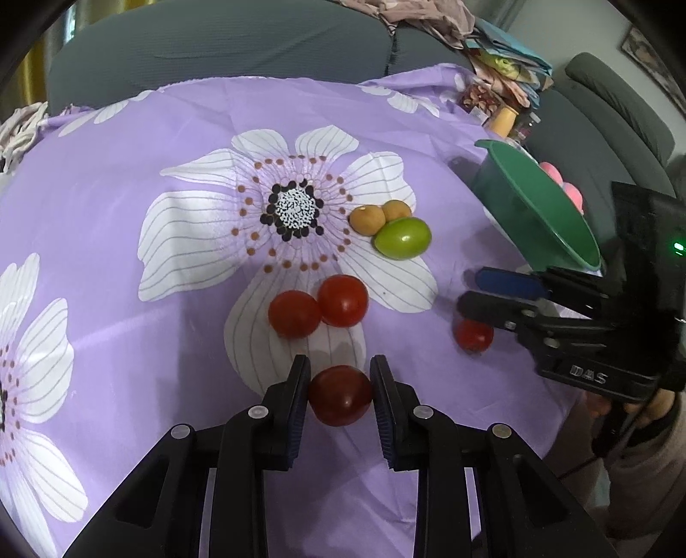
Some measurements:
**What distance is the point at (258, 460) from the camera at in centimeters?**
6.3 centimeters

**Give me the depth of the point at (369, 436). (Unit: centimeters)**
13.2 centimeters

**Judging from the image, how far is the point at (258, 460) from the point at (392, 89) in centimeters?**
67.4 centimeters

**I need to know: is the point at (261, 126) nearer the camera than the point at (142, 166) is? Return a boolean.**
false

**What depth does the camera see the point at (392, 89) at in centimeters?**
46.7 centimeters

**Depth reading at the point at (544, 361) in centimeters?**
9.9 centimeters

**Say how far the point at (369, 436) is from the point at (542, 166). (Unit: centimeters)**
73.0 centimeters

